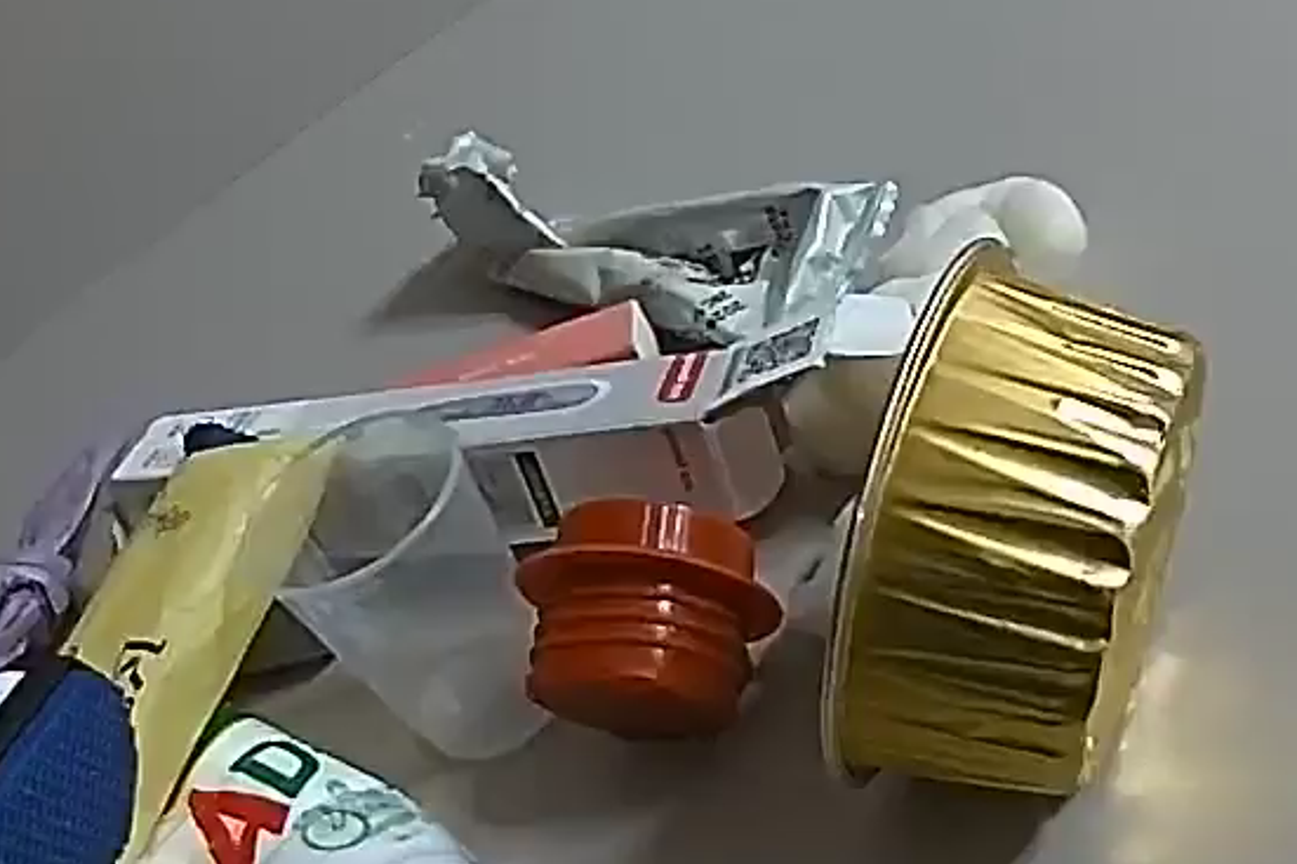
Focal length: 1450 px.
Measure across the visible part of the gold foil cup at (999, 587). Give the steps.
Actual size ~ 6.7 cm
Endpoints: (949, 781), (1074, 298)
Apparent size = sqrt((1074 - 949)**2 + (781 - 298)**2) = 499 px
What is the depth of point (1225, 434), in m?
0.253
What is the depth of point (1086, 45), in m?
0.380
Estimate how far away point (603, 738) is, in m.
0.251
